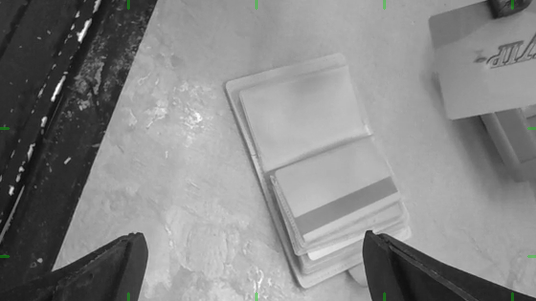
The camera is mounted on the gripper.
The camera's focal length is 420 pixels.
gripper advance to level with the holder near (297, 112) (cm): 16.5
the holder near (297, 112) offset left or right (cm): 3.2 to the right
